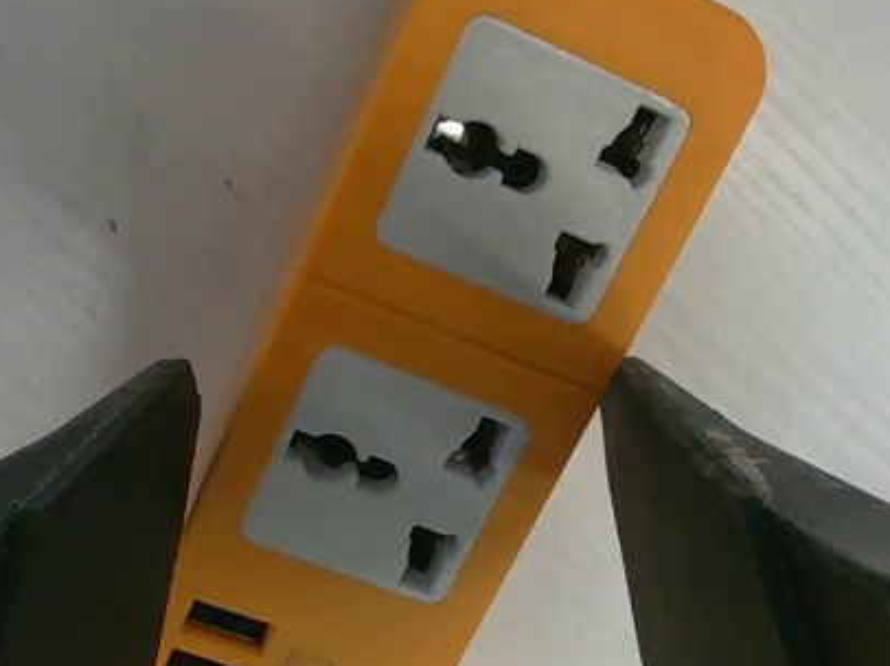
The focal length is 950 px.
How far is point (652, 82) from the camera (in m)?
0.127
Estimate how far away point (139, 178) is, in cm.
15.6
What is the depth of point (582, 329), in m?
0.135
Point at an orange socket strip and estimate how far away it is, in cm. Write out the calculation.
Location: (307, 660)
Opposite edges: (276, 312), (566, 457)
Apparent size = √((566 − 276)² + (457 − 312)²) = 324 px
Physical size ≈ 4.8 cm
Depth = focal length × physical size ÷ apparent size = 950 × 4.8 ÷ 324 = 14.1 cm
